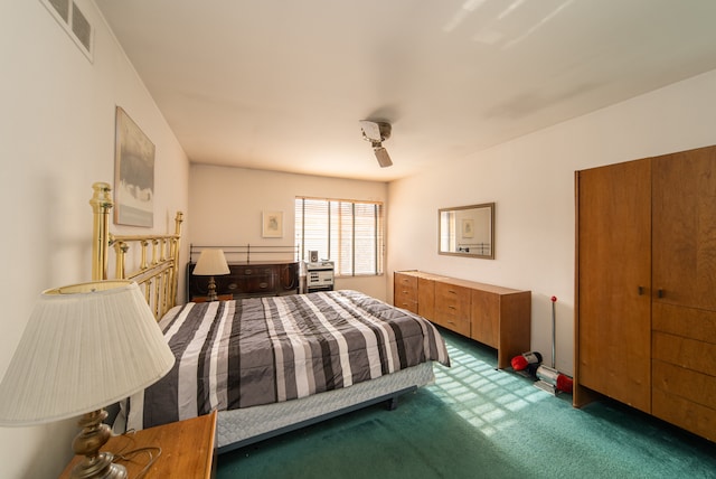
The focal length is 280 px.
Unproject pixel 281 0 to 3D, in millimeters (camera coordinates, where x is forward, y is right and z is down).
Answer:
(1389, -378, -1178)

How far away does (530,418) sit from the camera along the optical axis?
2.22 metres

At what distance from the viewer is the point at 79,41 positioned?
4.05ft

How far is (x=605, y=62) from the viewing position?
187cm

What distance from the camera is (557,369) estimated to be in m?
2.84

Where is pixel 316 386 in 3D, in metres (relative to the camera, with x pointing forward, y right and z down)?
(1.87, -0.28, 0.98)

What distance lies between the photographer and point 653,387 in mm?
1930

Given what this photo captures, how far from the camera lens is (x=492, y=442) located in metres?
1.95

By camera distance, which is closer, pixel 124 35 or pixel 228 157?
pixel 124 35

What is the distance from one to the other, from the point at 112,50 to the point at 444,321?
404cm

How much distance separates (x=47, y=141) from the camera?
40.5 inches

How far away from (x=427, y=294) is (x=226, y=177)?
3.65 meters

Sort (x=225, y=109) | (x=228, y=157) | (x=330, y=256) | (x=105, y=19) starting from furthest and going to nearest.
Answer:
(x=330, y=256) > (x=228, y=157) > (x=225, y=109) > (x=105, y=19)

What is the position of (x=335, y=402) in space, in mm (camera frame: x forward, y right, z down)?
(2012, -164, 1163)

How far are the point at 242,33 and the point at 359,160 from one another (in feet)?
8.67

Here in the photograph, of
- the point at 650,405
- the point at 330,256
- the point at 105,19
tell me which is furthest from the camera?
the point at 330,256

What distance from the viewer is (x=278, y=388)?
69.9 inches

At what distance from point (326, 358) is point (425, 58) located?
6.91 ft

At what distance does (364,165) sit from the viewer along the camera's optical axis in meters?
4.41

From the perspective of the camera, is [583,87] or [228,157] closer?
[583,87]

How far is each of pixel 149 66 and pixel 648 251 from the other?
3672 millimetres

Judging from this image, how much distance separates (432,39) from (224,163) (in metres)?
3.72

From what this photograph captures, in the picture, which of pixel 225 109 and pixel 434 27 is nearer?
pixel 434 27
